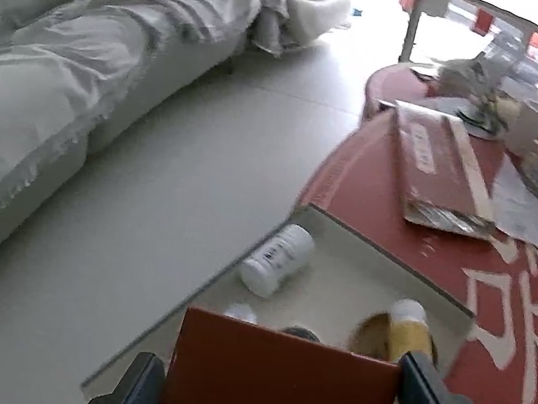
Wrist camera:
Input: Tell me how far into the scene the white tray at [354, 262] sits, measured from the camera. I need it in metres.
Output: Around 0.398 metres.
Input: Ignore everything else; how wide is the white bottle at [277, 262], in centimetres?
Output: 4.1 centimetres, roughly.
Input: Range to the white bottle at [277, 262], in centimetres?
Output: 34.7 centimetres.
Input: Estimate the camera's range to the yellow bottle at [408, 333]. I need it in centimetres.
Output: It's roughly 29.5 centimetres from the lens.
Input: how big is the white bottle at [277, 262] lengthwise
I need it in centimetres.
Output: I'd put the white bottle at [277, 262] at 7.7 centimetres.
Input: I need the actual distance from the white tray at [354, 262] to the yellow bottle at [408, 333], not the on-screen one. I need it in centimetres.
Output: About 11.9 centimetres.
